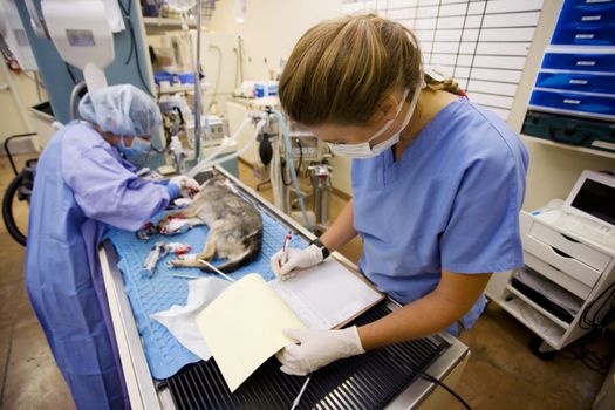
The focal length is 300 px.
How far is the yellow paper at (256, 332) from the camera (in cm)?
72.1
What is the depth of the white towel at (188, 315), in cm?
81.0
